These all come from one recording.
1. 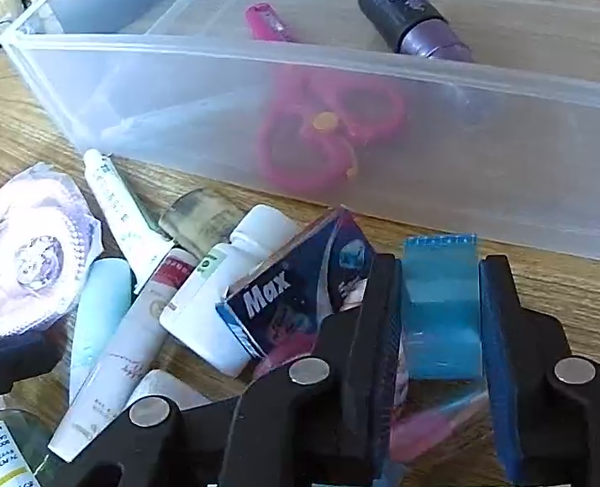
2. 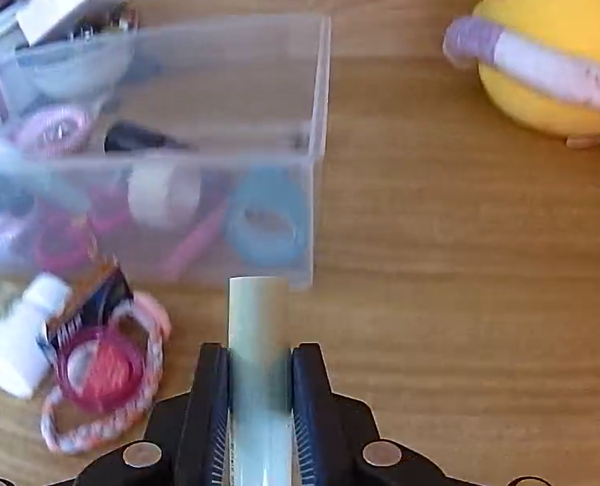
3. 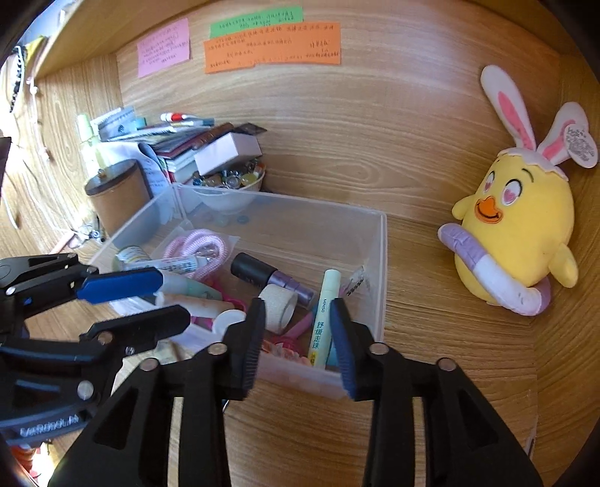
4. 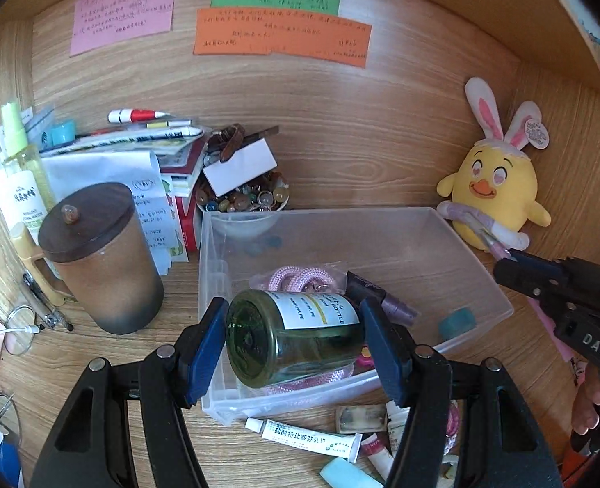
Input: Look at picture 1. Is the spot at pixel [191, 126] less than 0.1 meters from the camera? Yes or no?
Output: no
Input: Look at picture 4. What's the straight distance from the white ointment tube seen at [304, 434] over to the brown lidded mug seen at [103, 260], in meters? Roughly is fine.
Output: 0.18
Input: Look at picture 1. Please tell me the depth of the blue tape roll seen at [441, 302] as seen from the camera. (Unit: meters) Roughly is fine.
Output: 0.11
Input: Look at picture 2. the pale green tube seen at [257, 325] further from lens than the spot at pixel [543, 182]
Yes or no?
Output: no
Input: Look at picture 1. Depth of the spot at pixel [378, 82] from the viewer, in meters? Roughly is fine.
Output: 0.11
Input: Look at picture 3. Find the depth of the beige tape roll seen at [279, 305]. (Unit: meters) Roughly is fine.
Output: 0.18
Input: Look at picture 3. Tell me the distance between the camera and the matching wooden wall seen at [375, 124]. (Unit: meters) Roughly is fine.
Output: 0.26
